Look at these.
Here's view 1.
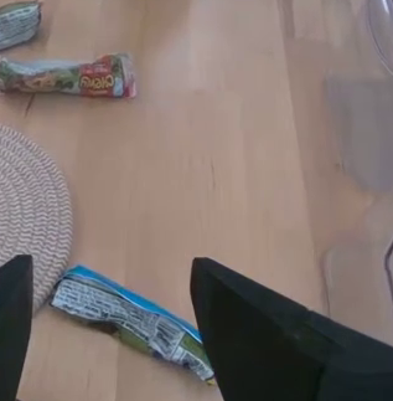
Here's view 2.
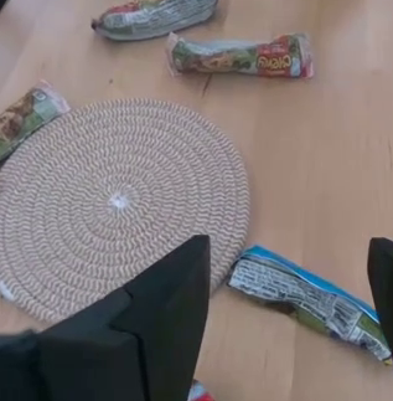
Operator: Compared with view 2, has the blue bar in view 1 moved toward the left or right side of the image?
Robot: Left.
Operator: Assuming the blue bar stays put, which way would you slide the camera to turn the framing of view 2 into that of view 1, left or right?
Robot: Right.
